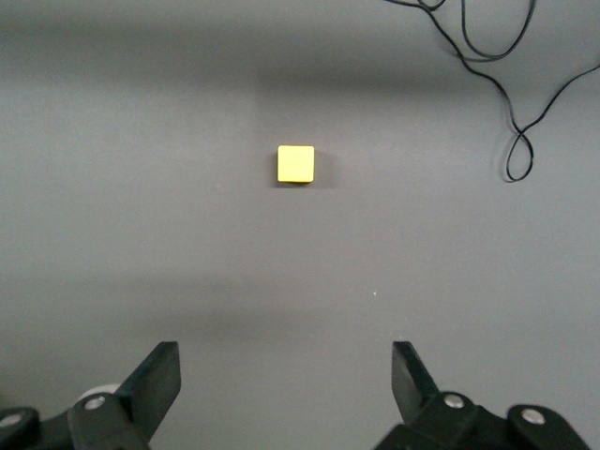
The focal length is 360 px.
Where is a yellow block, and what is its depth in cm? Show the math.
Pixel: (294, 158)
Opposite edges: (296, 145), (296, 182)
Size in the image = 182 − 145 = 37 px
Physical size ≈ 5.2 cm
Distance from the camera = focal length × physical size ÷ size in the image = 360 × 5.2 ÷ 37 = 50.6 cm
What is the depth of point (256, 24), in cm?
53.8
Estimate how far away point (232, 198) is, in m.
0.573
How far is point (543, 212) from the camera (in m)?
0.563
